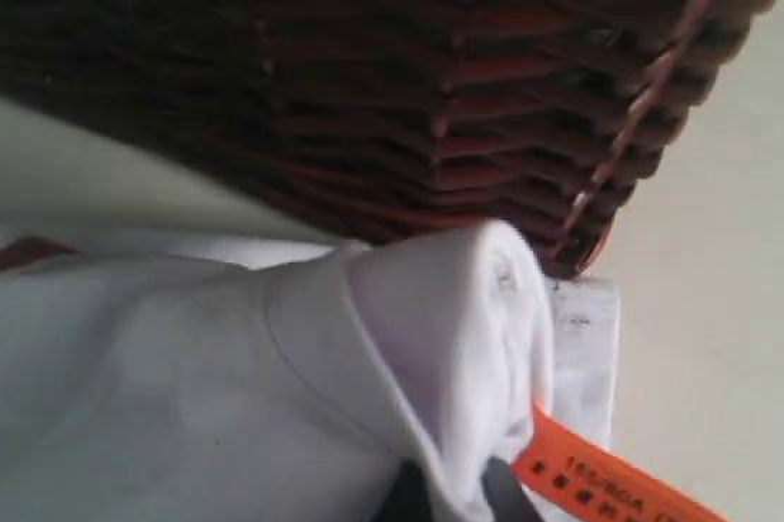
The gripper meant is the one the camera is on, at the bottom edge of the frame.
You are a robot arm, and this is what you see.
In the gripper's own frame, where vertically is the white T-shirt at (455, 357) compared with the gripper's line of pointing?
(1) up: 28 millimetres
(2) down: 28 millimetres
(1) up: 28 millimetres
